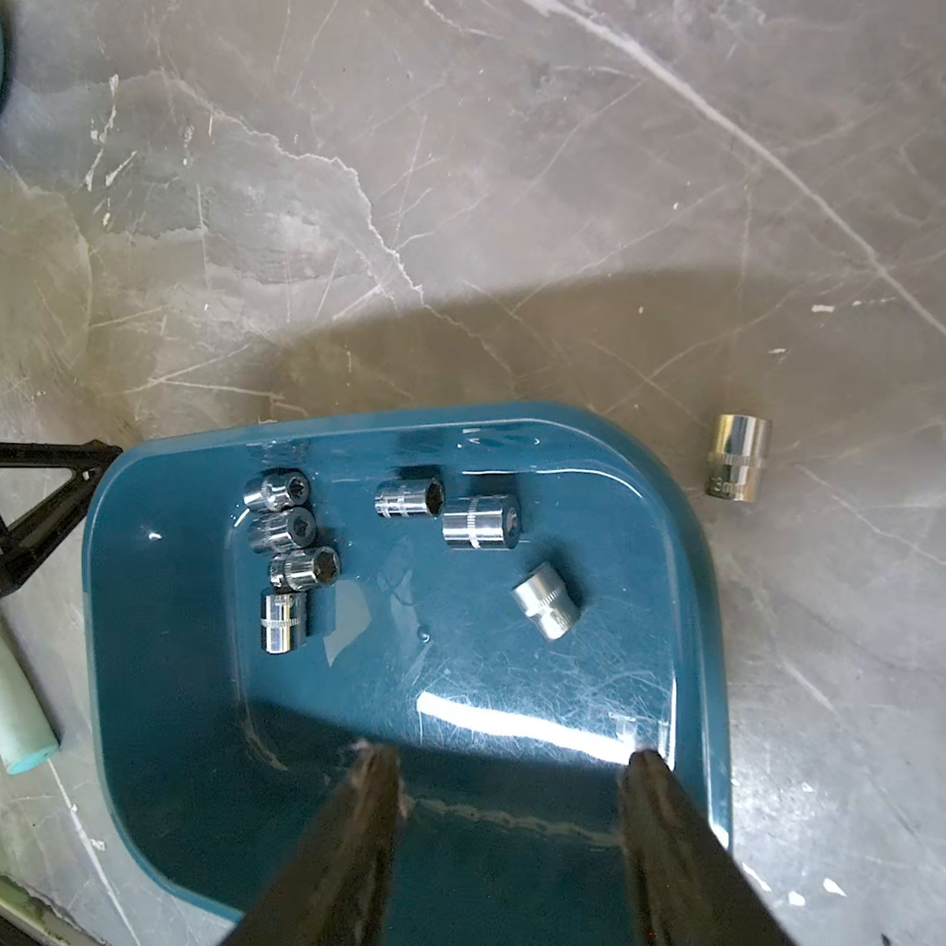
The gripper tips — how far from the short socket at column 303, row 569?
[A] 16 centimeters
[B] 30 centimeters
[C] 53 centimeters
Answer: A
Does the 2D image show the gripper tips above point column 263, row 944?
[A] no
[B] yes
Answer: B
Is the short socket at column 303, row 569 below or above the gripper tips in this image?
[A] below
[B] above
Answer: B
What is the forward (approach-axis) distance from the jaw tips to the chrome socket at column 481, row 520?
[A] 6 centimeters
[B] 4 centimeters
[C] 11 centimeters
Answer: C
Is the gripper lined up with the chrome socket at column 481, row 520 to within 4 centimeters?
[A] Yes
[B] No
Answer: A
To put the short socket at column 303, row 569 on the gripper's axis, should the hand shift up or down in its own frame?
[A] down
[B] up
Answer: A
